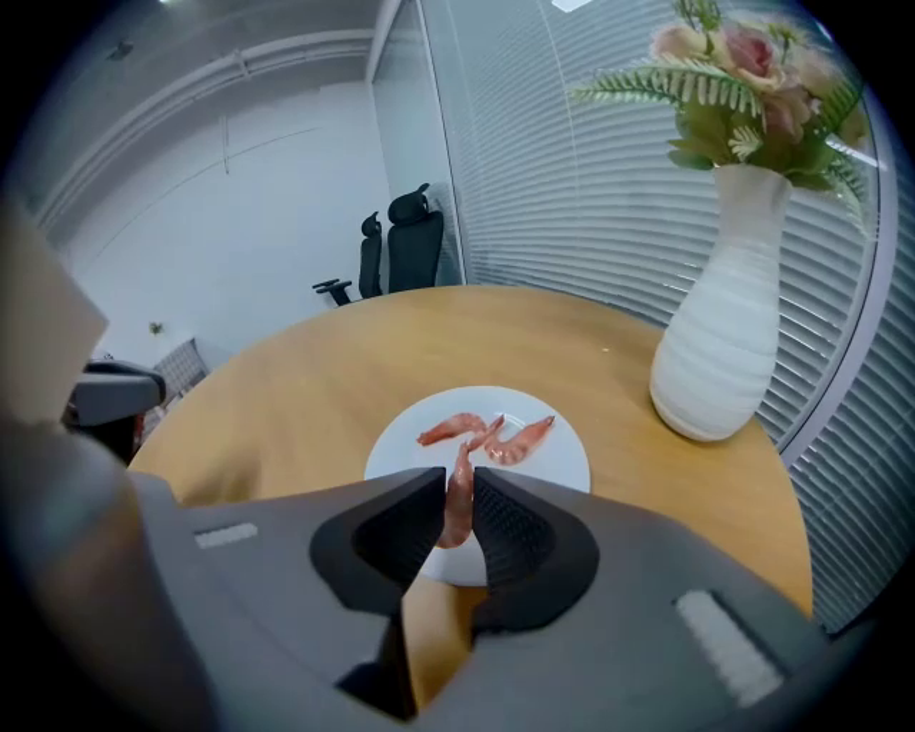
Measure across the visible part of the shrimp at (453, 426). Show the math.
Real span ≈ 5.2 cm
Edges: (419, 435), (480, 420)
Span in pixels = √((480 - 419)² + (435 - 420)²) = 63 px
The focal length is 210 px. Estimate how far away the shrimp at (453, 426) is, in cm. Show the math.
Distance = focal length × real span / span in pixels = 210 × 5.2 / 63 = 17.3 cm
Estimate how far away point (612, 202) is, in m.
0.302
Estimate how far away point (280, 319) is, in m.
1.670
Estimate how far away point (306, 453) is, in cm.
16.9
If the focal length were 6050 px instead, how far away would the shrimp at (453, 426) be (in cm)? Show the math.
Distance = focal length × real span / span in pixels = 6050 × 5.2 / 63 = 499.4 cm
